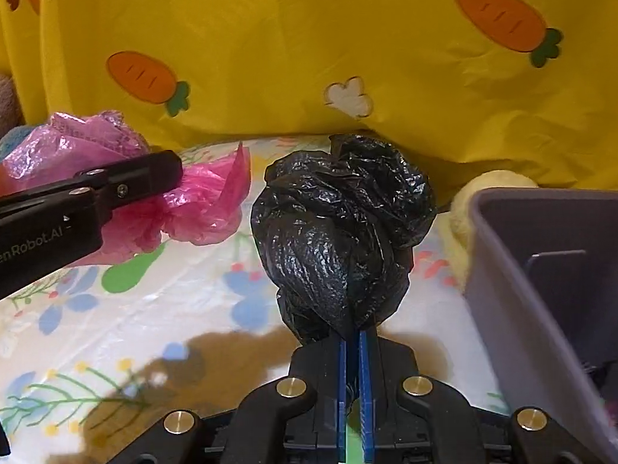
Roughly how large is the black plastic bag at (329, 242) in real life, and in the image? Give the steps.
True size ≈ 6.4 cm
Endpoints: (264, 267), (434, 203)
Size in pixels = √((434 - 264)² + (267 - 203)²) = 182 px
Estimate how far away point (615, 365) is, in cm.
30.3
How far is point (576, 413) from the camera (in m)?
0.122
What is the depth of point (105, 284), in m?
0.310
